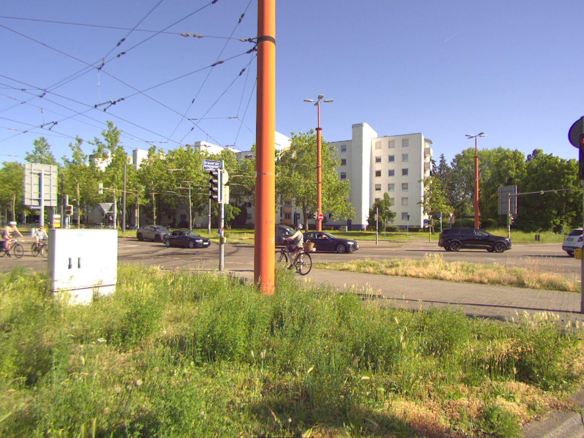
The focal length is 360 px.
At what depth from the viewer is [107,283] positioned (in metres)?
7.16

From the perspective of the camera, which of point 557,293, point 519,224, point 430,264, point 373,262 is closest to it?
point 557,293

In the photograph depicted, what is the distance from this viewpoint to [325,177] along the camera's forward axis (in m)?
55.6

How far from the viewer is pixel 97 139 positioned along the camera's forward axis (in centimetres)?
4425

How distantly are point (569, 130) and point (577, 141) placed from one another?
518 millimetres

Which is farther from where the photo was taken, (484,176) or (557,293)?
(484,176)

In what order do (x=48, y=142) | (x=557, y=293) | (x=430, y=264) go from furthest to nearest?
(x=48, y=142), (x=430, y=264), (x=557, y=293)

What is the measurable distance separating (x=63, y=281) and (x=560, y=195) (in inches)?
2637

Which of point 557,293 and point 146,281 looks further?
point 557,293

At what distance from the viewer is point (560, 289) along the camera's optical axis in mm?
8835

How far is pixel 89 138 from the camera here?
43360 millimetres

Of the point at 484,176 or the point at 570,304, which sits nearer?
the point at 570,304

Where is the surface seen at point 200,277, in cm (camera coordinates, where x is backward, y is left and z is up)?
(-761, 194, -119)

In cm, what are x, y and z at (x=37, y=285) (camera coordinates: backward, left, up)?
(-631, 454, -115)

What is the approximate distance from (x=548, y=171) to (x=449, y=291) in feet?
209

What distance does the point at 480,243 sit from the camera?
25084 mm

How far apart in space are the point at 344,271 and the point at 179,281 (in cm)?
610

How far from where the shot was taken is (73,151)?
162 feet

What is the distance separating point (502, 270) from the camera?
34.1 feet

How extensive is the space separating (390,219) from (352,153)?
55.8ft

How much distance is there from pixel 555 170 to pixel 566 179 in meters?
2.77

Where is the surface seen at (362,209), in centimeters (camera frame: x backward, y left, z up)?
(-7080, -1376, 179)

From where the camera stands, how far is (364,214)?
62.7m
